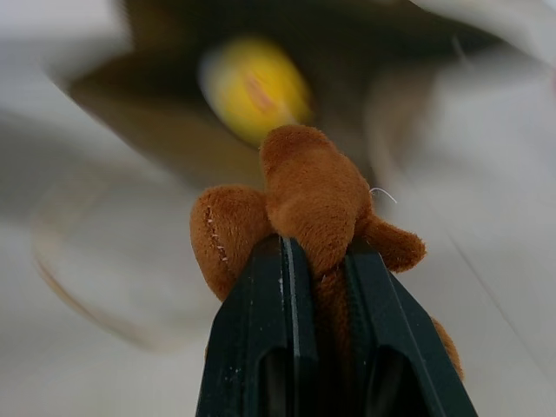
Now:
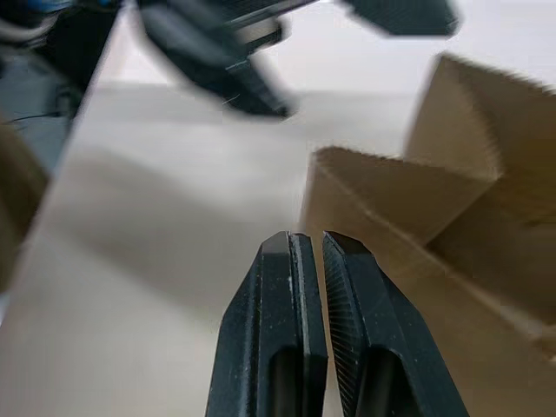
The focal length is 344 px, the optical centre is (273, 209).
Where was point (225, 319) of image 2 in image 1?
on the gripper
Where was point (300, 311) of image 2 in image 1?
on the gripper
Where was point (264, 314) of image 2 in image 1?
on the gripper
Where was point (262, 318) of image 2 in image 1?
on the gripper
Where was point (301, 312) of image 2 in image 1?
on the gripper
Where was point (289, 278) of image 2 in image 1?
on the gripper
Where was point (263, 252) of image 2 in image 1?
on the gripper
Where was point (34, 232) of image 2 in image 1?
out of view
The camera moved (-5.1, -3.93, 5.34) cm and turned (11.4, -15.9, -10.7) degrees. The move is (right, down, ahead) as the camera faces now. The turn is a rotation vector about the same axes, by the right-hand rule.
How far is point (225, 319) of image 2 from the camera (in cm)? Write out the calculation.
In image 1: it moves with the camera, so can't triangulate
Estimated depth ≈ 6.8 cm
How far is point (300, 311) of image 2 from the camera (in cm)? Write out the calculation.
In image 1: it moves with the camera, so can't triangulate
Estimated depth ≈ 6.2 cm
